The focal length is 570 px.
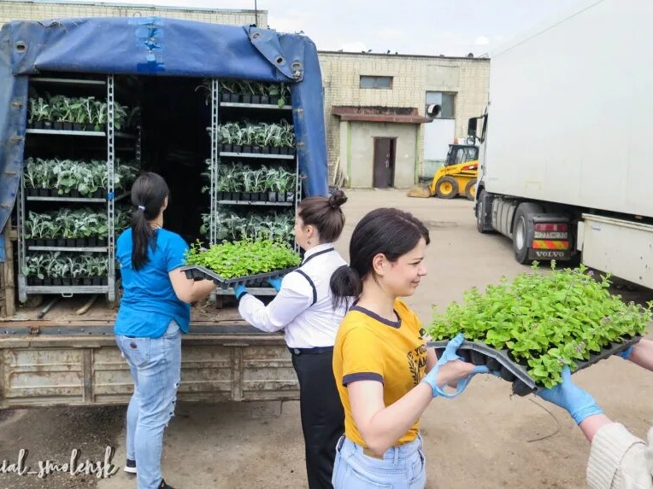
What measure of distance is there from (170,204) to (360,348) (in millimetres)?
5329

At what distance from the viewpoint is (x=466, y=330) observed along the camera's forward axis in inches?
87.4

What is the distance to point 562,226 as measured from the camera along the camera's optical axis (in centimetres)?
1101

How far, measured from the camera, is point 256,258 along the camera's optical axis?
366cm

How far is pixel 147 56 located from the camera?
4.13m

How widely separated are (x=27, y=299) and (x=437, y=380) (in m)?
3.87

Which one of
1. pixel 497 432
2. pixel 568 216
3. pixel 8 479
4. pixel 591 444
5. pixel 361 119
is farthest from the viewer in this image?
pixel 361 119

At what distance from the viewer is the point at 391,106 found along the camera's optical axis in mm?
30334

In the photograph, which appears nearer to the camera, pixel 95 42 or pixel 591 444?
pixel 591 444

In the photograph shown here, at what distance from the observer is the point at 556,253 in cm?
1104

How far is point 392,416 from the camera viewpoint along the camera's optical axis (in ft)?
5.89

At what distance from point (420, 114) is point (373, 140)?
3027 mm

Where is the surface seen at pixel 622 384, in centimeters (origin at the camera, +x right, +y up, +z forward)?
(298, -141, 577)

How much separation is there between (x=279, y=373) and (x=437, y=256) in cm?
845

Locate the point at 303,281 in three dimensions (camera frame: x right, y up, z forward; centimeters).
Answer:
(-12, -19, 299)

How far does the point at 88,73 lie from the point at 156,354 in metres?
2.43

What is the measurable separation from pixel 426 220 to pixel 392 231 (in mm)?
16469

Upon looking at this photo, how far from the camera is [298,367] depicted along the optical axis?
3080 mm

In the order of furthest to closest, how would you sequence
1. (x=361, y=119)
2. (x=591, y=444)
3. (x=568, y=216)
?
(x=361, y=119)
(x=568, y=216)
(x=591, y=444)

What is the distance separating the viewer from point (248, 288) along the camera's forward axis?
4.61m

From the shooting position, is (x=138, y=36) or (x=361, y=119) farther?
(x=361, y=119)

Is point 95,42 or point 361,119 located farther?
point 361,119

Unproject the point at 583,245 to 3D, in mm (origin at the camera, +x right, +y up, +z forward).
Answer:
(4346, -14, 9690)
